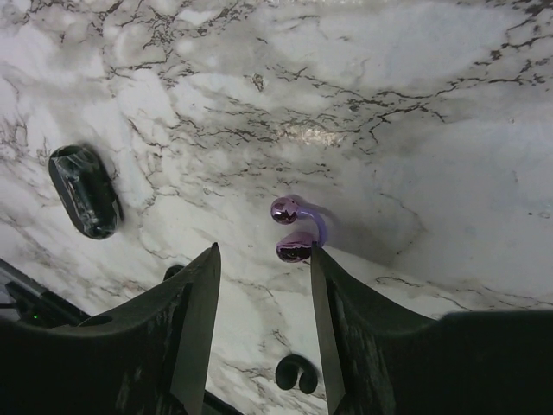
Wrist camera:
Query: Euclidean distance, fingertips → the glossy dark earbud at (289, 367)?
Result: 10 centimetres
